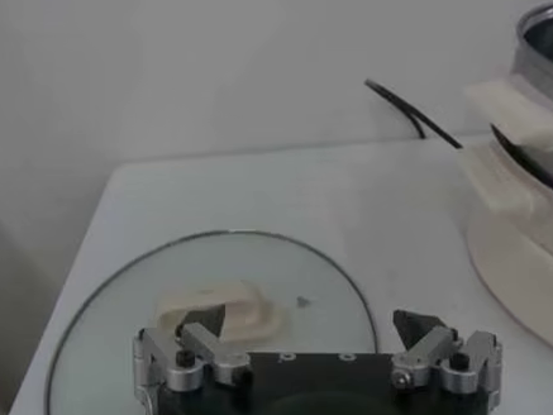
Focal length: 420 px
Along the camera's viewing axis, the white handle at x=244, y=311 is 33.4 centimeters out.
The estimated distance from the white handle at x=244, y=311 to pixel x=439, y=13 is 43.5 centimeters.
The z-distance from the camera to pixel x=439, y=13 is 51.2 centimeters.
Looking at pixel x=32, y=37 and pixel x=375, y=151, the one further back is pixel x=375, y=151.
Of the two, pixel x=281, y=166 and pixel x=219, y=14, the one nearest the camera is pixel x=219, y=14.
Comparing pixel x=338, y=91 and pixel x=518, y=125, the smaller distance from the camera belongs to pixel x=518, y=125.
